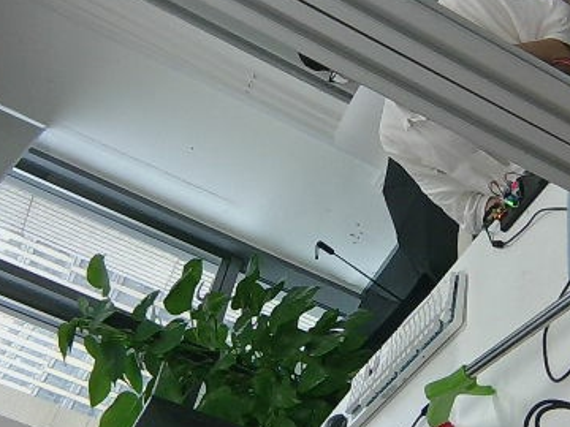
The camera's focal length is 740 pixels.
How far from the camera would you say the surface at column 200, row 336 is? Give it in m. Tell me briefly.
3.17 m, roughly.
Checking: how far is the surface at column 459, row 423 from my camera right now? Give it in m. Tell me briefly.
Depth: 1.11 m.
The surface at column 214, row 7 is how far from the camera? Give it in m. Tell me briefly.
Looks like 0.45 m.
